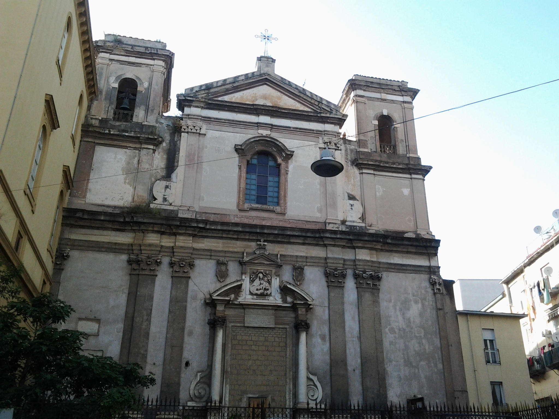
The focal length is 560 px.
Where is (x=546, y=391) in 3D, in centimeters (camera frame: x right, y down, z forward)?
(1318, 898, 2773)

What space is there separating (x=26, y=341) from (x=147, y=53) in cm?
1348

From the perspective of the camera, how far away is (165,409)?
14945mm

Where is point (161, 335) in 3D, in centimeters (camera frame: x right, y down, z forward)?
(-353, 377, 1688)

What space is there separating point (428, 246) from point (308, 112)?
6.62 meters

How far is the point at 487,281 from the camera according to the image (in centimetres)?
4084

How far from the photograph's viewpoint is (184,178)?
1927cm

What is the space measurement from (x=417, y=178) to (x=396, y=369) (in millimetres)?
7334

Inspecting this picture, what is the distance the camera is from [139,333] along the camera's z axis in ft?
54.8

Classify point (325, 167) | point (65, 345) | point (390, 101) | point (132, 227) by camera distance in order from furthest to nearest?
point (390, 101)
point (132, 227)
point (325, 167)
point (65, 345)

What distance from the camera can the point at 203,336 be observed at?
1711 centimetres

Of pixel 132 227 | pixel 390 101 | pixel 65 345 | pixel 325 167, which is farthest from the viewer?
pixel 390 101

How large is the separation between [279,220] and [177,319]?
483cm

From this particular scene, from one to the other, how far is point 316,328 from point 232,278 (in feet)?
10.2

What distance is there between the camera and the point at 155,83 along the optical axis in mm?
20734

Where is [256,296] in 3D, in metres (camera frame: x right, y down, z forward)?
(-0.74, 2.78, 17.88)

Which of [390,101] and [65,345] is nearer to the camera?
[65,345]

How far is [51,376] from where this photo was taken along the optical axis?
10508 millimetres

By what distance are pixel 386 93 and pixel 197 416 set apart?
1435 centimetres

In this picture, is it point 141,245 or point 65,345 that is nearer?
point 65,345

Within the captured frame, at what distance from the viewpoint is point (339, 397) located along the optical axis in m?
16.9

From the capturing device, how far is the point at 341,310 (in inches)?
715

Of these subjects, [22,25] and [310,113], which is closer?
[22,25]
